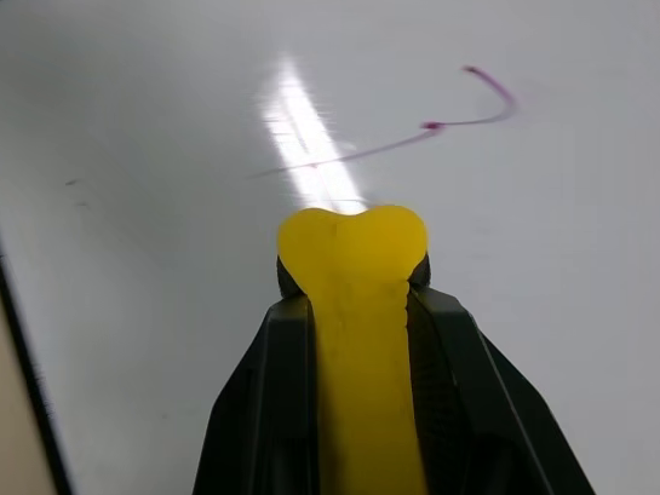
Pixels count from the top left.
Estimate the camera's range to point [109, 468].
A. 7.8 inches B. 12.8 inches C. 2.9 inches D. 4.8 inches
D
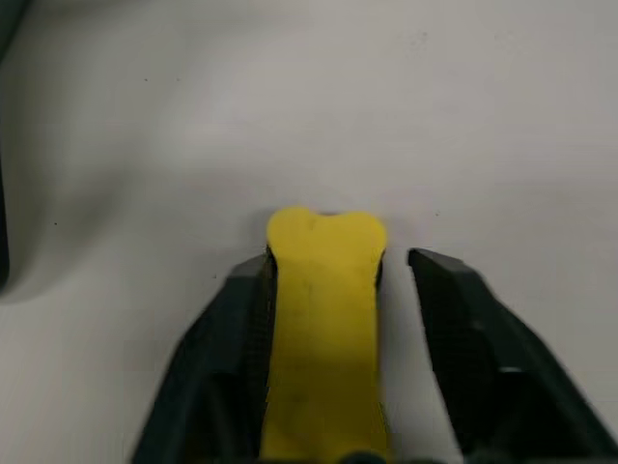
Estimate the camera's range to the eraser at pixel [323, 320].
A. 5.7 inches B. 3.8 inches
B
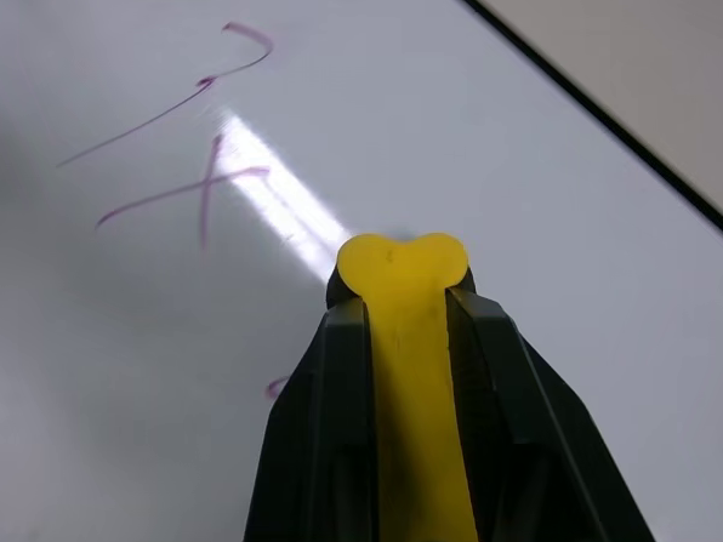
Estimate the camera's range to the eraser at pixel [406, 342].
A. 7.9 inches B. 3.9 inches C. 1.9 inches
B
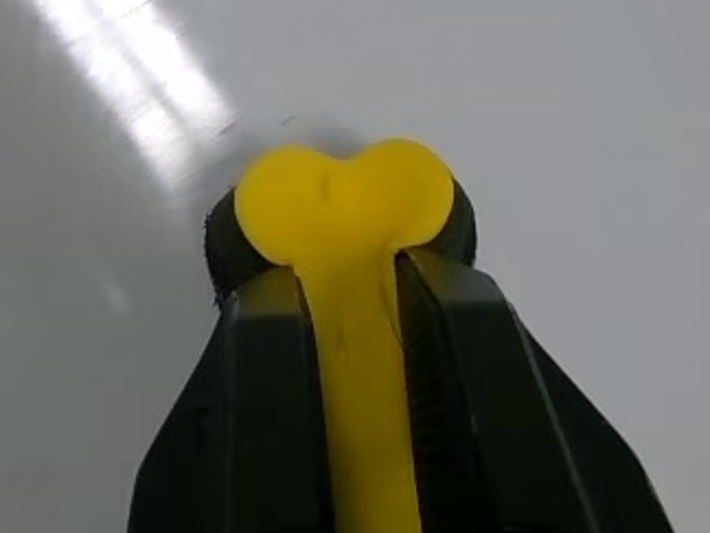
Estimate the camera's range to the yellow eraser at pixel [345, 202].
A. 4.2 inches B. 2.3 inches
A
